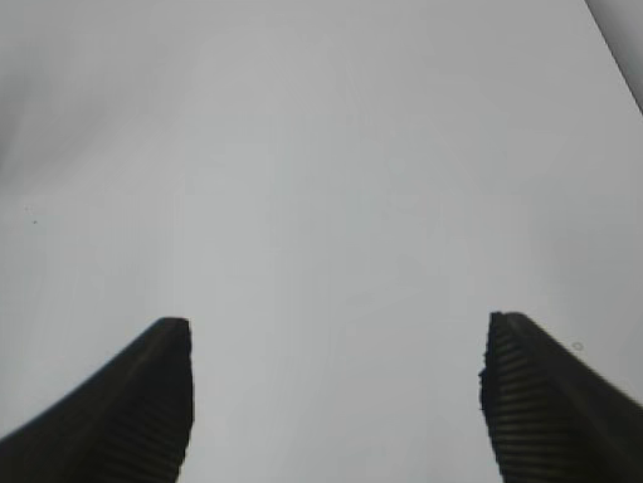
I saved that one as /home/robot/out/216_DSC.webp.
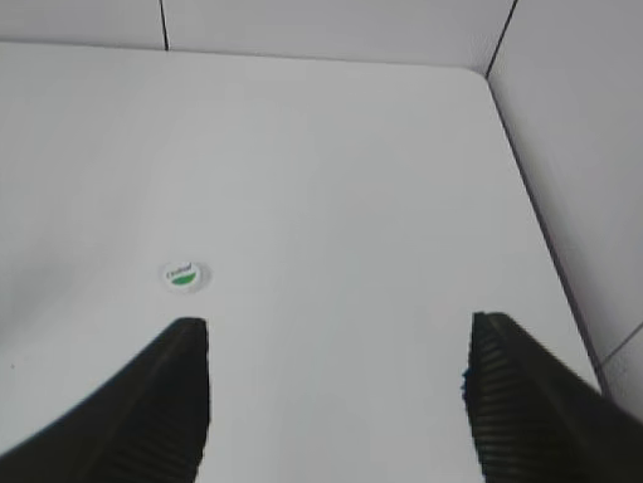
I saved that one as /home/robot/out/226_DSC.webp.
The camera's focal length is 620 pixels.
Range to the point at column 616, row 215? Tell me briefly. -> About 21.2 inches.
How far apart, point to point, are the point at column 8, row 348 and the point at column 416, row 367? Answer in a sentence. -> I get 12.6 inches.
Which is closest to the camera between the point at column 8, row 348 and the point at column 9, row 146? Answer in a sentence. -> The closer one is the point at column 8, row 348.
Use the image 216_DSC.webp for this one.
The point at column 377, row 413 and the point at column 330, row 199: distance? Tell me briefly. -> Around 6.3 inches.
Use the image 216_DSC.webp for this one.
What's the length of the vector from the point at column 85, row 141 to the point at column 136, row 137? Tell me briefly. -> Close to 1.6 inches.
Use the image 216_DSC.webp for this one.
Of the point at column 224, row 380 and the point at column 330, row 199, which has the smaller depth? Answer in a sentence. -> The point at column 224, row 380 is closest.
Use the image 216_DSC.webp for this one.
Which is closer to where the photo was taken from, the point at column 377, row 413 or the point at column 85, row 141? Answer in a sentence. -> It's the point at column 377, row 413.
